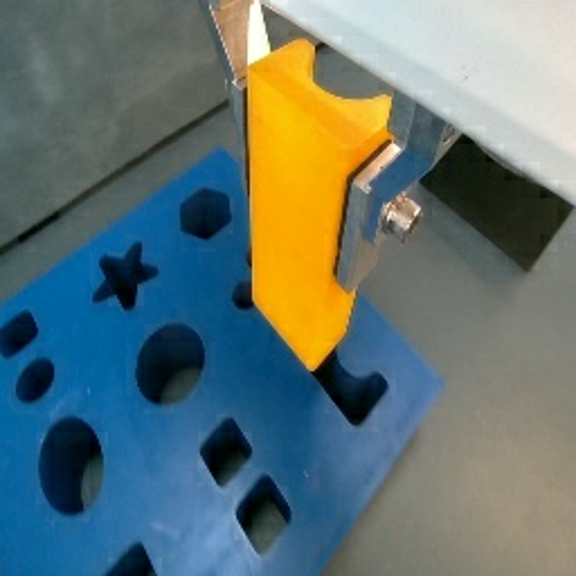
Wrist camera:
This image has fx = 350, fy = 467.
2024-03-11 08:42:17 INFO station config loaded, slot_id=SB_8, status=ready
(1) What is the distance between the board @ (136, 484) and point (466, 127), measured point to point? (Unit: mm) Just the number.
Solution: 196
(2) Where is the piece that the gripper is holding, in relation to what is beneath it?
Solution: The orange block is held between the gripper's fingers, over the blue board with shaped holes.
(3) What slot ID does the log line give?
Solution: The slot ID is SB_8.
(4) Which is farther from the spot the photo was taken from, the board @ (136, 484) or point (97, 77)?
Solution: point (97, 77)
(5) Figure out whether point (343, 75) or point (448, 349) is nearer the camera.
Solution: point (448, 349)
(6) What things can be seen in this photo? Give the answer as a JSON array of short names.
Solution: ["orange block", "blue board with shaped holes", "metal gripper fingers", "white panel", "dark flat patch", "grey surface"]
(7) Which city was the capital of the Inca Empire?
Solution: Cusco
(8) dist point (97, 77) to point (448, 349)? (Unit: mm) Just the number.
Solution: 378
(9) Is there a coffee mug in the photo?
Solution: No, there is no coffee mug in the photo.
